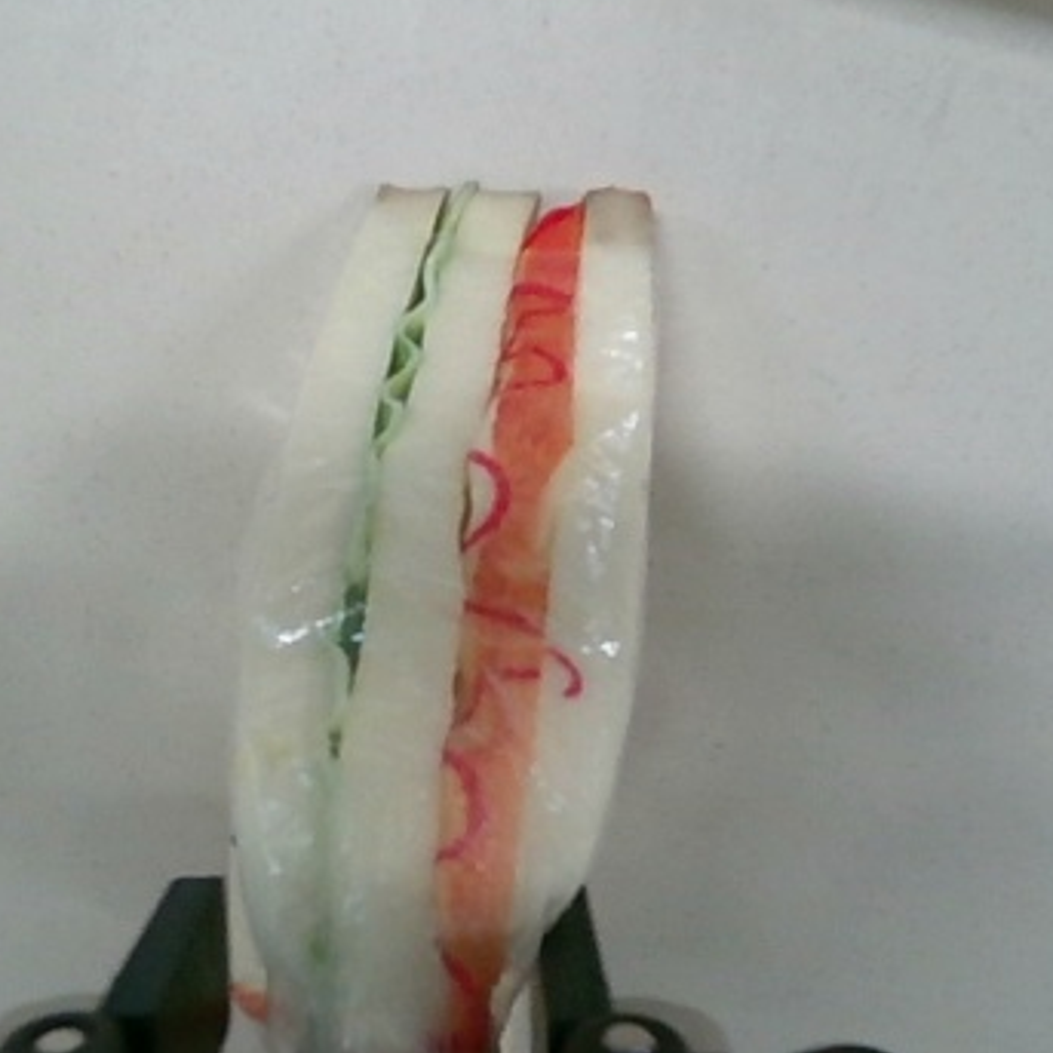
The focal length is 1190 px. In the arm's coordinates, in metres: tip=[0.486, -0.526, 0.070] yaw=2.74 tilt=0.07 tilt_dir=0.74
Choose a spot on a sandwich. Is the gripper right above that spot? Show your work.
Sandwich: pixel (449, 637)
Going straight down, the gripper lands at: (383, 937)
Error right in the picture ~ 0.010 m
Error up in the picture ~ 0.048 m
Picture right, in the arm's axes = (cos(yaw), sin(yaw)) = (cos(2.74), sin(2.74)) = (-0.920, 0.391)
Picture up, in the arm's axes = (-sin(yaw), cos(yaw)) = (-0.391, -0.920)
Move = error right * picture right + error up * picture up = 0.010 * (-0.920, 0.391) + 0.048 * (-0.391, -0.920) = (-0.028, -0.040) m
New position = tip + move = (0.486, -0.526) + (-0.028, -0.040) = (0.458, -0.566) m
Length of the move = sqrt((-0.028)**2 + (-0.040)**2) = 0.049 m
Lined up (within 0.02 m)? 0.049 >= 0.02, so no
